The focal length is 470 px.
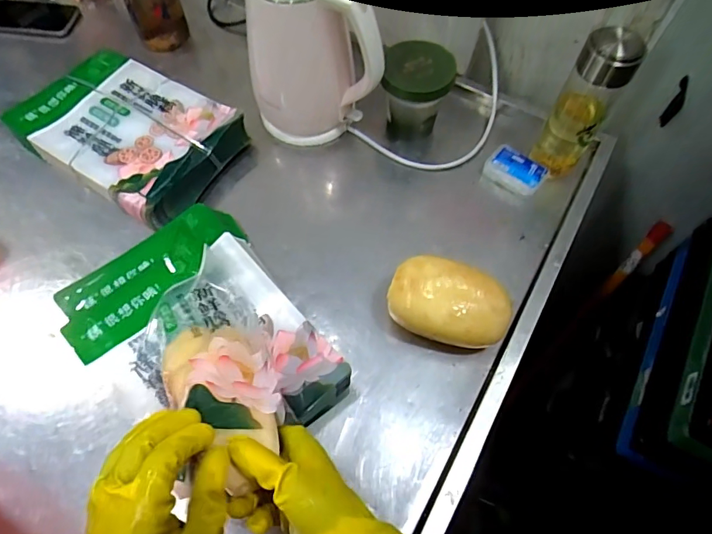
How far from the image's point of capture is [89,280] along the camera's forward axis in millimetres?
557

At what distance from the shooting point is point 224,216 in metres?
0.611

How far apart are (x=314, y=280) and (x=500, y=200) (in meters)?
0.291

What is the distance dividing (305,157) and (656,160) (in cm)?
57.5

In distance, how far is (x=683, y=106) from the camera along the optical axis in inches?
26.17

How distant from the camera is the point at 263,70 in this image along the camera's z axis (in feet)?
2.087

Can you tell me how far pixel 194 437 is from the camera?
0.328m

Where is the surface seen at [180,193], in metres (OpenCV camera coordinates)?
(-0.239, -0.100, 0.635)

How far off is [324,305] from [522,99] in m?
0.483

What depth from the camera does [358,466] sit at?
0.497 meters

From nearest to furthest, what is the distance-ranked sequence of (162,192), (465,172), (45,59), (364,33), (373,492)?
(373,492) → (364,33) → (162,192) → (465,172) → (45,59)

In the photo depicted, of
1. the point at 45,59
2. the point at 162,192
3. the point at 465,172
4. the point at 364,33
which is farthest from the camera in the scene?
the point at 45,59

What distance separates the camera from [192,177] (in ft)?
2.100

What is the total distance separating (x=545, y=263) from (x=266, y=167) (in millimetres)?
420

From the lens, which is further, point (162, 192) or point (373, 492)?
point (162, 192)

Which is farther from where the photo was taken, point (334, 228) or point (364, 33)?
point (334, 228)

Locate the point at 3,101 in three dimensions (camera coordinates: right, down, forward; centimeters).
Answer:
(-56.8, -26.6, 75.1)

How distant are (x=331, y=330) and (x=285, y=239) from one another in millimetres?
153

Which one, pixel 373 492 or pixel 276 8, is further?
pixel 276 8

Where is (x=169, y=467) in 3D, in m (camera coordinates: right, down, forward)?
(-0.119, 0.128, 0.299)

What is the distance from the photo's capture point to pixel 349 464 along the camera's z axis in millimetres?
500

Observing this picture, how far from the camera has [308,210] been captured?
0.676m

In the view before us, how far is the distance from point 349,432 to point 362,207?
32.2cm
